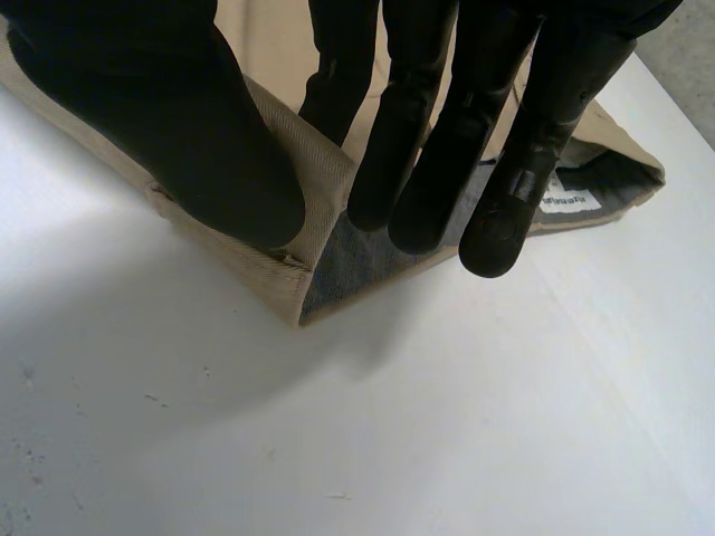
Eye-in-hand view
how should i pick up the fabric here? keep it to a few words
pinch a folded edge gently
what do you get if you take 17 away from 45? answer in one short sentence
45 minus 17 is 28.
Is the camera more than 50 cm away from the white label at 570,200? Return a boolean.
False
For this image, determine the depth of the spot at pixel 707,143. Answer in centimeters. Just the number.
59.4
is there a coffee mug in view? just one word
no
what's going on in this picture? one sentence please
A black robotic hand is reaching over a piece of tan fabric with a dark lining that's lying on a white surface.
